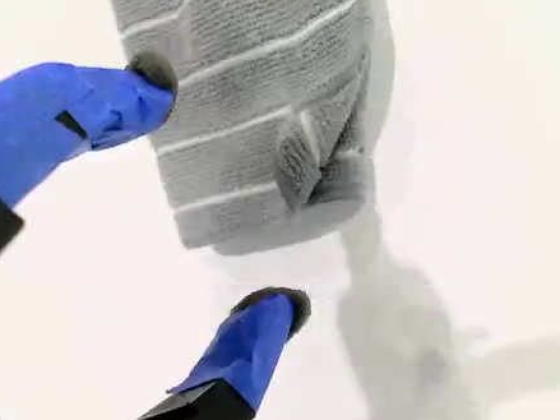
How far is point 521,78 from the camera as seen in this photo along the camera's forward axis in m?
0.17

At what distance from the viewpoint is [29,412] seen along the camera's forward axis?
0.942 feet

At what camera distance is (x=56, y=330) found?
0.27 meters

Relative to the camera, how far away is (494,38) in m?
0.17

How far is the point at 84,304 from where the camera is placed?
264mm

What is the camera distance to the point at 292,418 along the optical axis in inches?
8.85
